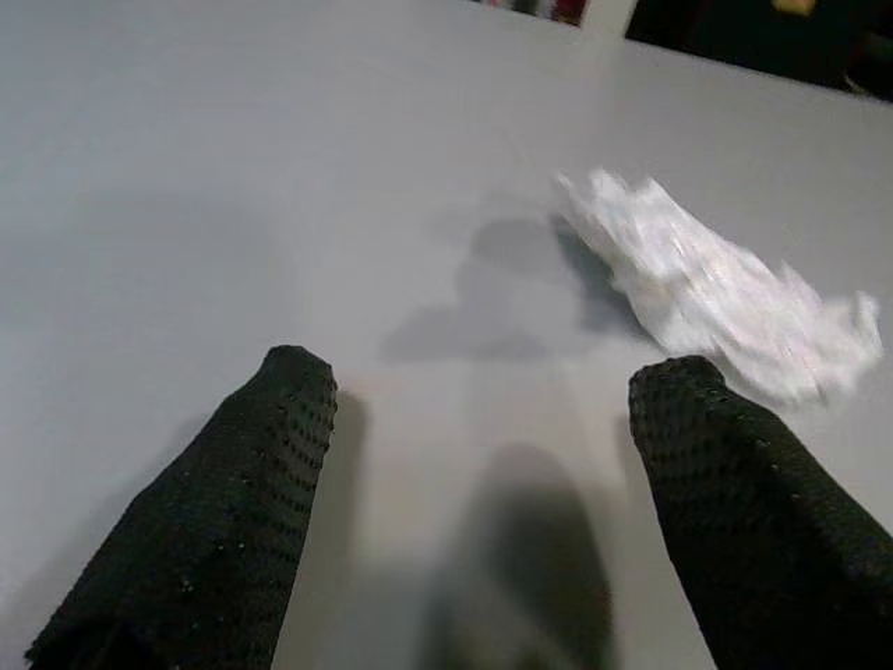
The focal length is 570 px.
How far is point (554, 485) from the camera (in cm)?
11.1
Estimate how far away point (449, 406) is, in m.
0.120
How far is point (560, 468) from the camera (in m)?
0.114
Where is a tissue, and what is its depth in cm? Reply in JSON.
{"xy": [702, 293], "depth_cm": 14.8}
